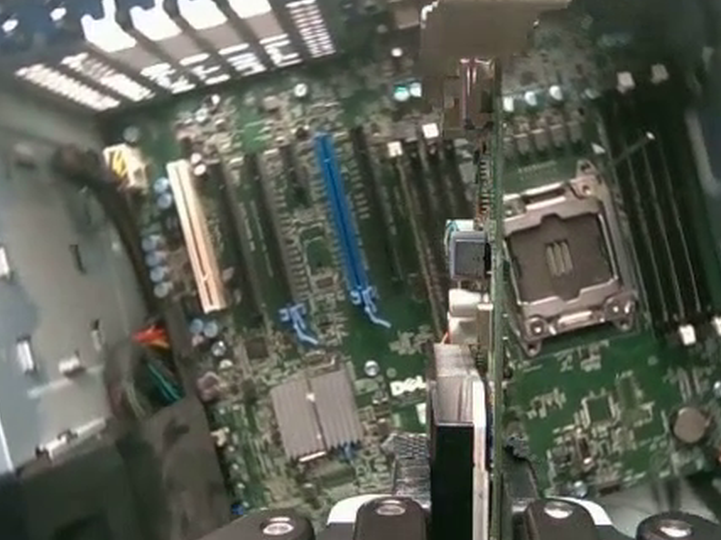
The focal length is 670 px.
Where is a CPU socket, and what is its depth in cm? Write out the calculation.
Pixel: (569, 253)
Endpoints: (546, 186), (582, 328)
Apparent span = sqrt((582 - 546)^2 + (328 - 186)^2) = 146 px
Real span: about 8.5 cm
Depth = focal length * real span / apparent span = 670 * 8.5 / 146 = 39.0 cm
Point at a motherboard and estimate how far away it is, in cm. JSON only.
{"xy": [303, 189], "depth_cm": 38.2}
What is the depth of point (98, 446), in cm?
26.3
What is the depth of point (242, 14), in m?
0.291
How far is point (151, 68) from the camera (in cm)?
32.9
